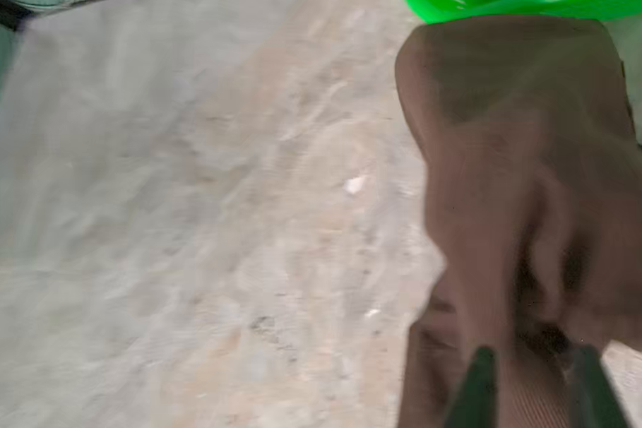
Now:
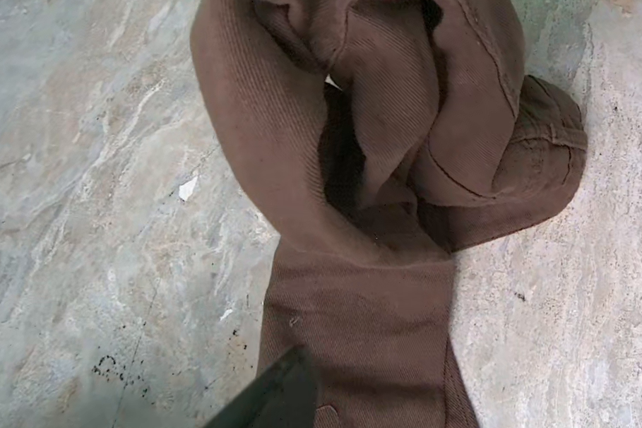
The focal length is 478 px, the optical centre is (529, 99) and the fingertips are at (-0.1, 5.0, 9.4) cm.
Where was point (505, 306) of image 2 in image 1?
[640, 397]
